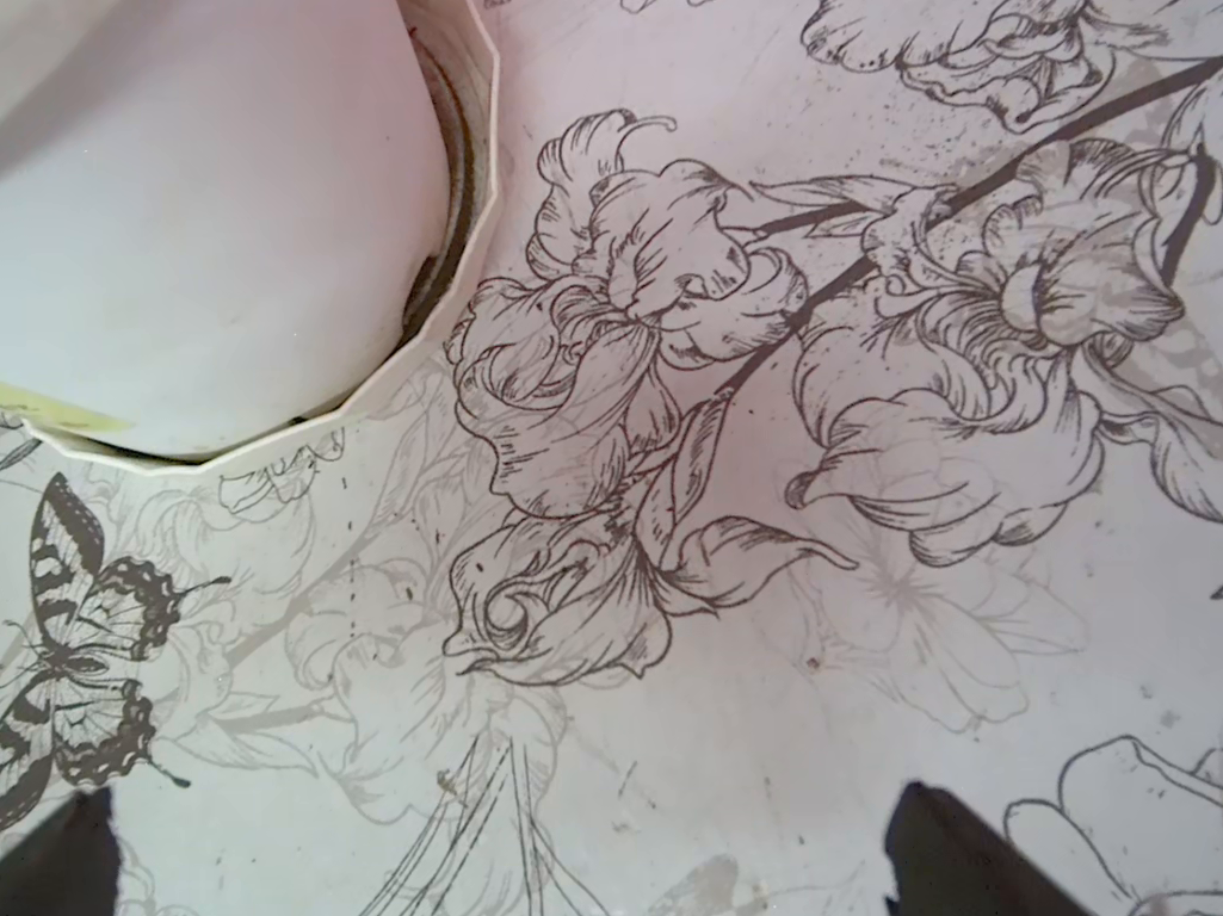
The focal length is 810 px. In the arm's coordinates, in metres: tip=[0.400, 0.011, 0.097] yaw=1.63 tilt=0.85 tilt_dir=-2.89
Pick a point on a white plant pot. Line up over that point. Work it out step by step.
White plant pot: at (119, 180)
Going straight down, the gripper lands at: (595, 788)
Error right in the picture ~ -0.052 m
Error up in the picture ~ 0.079 m
Picture right, in the arm's axes = (cos(yaw), sin(yaw)) = (cos(1.63), sin(1.63)) = (-0.059, 0.998)
Picture up, in the arm's axes = (-sin(yaw), cos(yaw)) = (-0.998, -0.059)
Move = error right * picture right + error up * picture up = -0.052 * (-0.059, 0.998) + 0.079 * (-0.998, -0.059) = (-0.076, -0.057) m
Goal = tip + move = (0.400, 0.011) + (-0.076, -0.057) = (0.324, -0.046) m
Length of the move = sqrt((-0.076)**2 + (-0.057)**2) = 0.095 m
Lined up already (within 0.02 m)? 0.095 >= 0.02, so no
